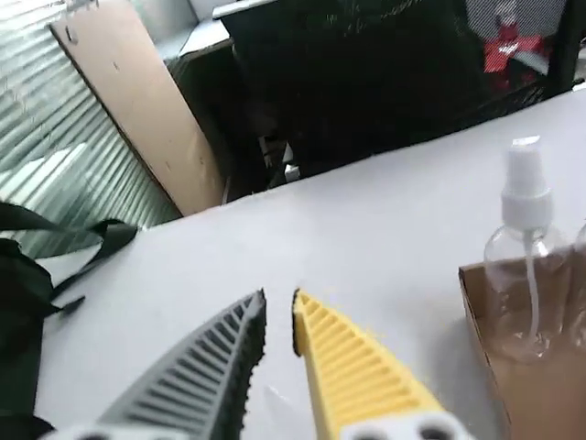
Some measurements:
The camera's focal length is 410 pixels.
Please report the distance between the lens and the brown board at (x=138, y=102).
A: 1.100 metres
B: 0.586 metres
A
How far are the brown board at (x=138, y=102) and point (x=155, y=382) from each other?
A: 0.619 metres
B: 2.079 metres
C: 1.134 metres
C
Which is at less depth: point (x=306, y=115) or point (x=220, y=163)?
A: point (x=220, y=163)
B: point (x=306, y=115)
B
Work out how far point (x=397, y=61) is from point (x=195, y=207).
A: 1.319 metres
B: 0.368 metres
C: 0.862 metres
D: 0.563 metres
C
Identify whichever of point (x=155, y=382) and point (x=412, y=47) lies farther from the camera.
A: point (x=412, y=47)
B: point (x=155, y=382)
A
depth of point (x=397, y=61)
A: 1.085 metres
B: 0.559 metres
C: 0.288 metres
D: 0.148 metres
B
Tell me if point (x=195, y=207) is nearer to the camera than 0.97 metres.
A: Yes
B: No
B
